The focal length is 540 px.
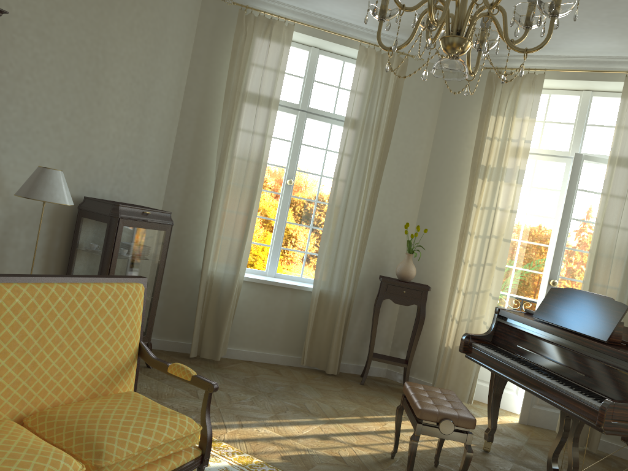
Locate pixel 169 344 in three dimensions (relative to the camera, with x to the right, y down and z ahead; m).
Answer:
(-1.44, 1.09, 5.41)

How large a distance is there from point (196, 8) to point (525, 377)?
14.2 feet

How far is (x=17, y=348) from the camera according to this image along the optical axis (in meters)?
2.19

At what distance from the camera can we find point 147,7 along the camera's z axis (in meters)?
4.75

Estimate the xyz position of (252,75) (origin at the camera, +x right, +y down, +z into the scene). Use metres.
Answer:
(-0.60, -1.56, 5.29)

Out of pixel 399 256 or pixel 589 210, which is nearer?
pixel 589 210

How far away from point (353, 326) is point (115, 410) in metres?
3.83

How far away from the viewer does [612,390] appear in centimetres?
316

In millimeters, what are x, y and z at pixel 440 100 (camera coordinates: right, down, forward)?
(1385, -1486, 5976)

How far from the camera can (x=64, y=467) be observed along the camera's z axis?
73.8 inches

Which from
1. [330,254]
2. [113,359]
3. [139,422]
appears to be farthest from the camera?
[330,254]

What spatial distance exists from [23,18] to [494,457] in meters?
4.82

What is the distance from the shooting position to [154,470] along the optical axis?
2.25m

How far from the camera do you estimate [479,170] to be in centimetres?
558

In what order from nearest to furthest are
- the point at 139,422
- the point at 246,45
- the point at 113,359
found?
the point at 139,422 → the point at 113,359 → the point at 246,45

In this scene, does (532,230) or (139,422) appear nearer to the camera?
(139,422)

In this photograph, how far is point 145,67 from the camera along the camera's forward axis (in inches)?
191

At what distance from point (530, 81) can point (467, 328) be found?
254 centimetres

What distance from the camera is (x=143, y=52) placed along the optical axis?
15.7 feet

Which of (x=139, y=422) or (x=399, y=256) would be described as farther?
(x=399, y=256)

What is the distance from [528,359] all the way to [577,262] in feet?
6.05

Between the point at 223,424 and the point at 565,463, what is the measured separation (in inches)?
111

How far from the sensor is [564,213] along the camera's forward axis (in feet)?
17.3
